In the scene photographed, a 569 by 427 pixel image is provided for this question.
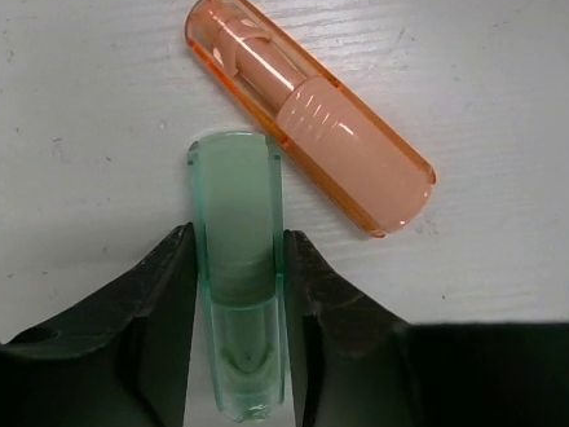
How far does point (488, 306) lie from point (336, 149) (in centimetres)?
7.2

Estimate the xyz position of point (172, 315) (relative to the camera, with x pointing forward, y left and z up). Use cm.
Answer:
(10.0, 2.2, -2.0)

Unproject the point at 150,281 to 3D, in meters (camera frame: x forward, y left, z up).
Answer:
(0.101, 0.027, -0.014)

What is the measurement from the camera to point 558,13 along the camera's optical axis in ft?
0.506

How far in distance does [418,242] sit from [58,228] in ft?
0.356

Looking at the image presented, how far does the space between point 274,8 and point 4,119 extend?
0.279 ft

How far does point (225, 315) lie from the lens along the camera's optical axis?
143mm

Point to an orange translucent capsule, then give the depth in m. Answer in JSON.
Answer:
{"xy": [307, 126], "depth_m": 0.139}

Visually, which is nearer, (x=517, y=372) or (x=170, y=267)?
(x=517, y=372)

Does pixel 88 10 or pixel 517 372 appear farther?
pixel 88 10

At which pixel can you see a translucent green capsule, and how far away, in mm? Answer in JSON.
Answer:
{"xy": [236, 190], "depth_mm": 138}

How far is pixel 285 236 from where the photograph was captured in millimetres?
145

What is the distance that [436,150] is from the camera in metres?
0.155

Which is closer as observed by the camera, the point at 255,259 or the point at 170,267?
the point at 170,267

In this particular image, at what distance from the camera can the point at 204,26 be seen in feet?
0.446

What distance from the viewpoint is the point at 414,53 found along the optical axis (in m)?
0.151

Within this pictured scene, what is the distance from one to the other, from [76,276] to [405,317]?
0.101 meters

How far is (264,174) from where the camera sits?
0.456 feet

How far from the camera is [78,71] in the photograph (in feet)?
0.463
